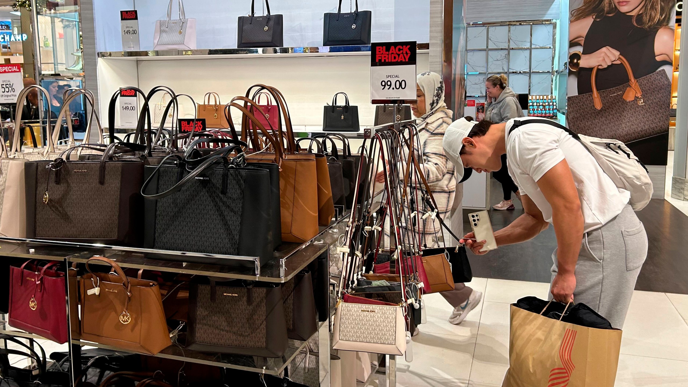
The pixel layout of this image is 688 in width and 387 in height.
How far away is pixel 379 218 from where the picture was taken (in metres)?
2.23

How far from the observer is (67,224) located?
1.71 m

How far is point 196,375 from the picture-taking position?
2.18 m

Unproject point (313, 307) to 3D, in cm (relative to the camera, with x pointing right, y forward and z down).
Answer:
(-10, 167, 37)

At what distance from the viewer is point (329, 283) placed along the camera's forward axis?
1816 millimetres

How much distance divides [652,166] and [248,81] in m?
5.90

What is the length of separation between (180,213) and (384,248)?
1377 mm

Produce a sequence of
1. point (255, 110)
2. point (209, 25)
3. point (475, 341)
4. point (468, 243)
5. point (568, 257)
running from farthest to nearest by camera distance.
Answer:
point (209, 25) → point (255, 110) → point (475, 341) → point (468, 243) → point (568, 257)

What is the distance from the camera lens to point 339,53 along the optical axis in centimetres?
425

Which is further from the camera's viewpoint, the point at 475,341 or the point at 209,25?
the point at 209,25

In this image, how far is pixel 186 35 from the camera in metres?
4.59

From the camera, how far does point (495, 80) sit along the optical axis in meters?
7.20

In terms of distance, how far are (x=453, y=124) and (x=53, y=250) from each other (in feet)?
5.52

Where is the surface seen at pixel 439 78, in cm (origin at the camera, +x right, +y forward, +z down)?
(61, 335, -74)

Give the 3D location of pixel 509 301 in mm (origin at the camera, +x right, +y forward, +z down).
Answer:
(1276, 4031, 832)

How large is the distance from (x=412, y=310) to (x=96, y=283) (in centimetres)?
109

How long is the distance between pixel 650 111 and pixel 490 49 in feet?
21.8

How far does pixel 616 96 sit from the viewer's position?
6988mm

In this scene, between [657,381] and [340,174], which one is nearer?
[340,174]

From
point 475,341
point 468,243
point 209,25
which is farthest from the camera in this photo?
point 209,25

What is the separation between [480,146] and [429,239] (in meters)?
1.34

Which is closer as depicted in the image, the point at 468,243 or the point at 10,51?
the point at 468,243

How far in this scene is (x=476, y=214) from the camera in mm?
2379
